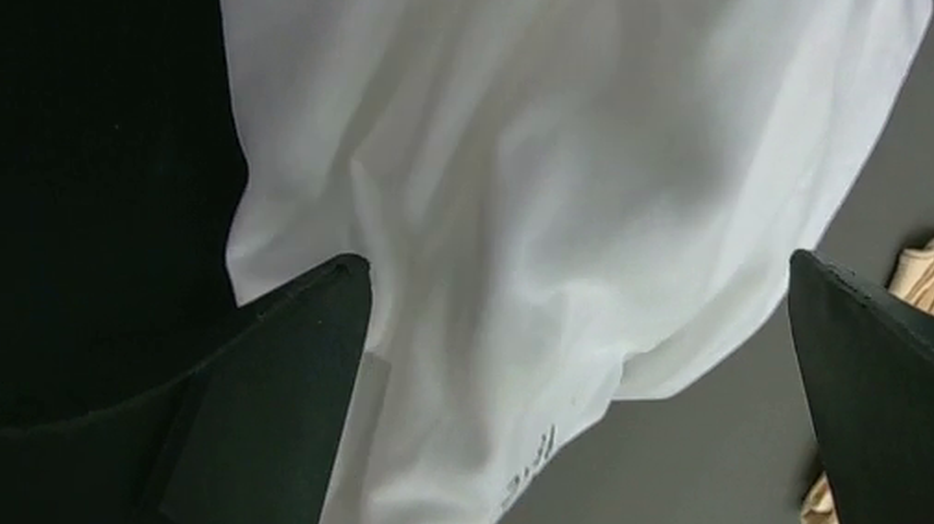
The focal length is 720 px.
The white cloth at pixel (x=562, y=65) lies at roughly 7.1 inches from the camera.
